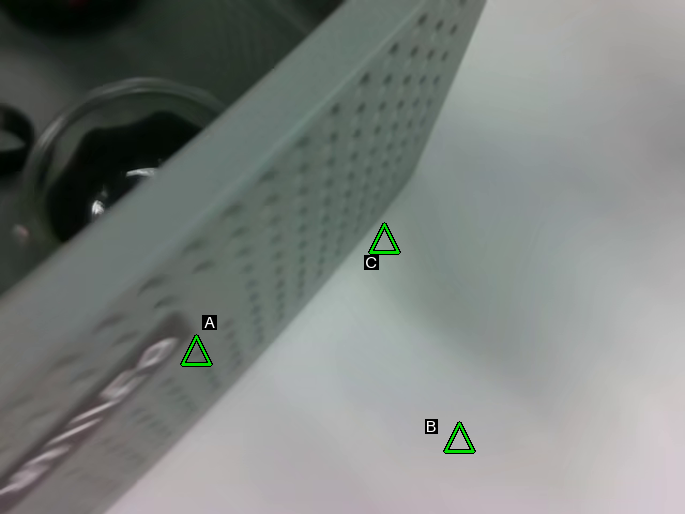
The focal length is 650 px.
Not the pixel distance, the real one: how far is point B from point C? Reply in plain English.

The distance separating point B and point C is roughly 8.3cm.

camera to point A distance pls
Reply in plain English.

From where the picture was taken, point A is about 16.2cm away.

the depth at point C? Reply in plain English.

Looking through the camera, point C is about 26.6cm away.

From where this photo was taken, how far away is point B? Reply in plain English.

Point B is at a depth of 24.2cm.

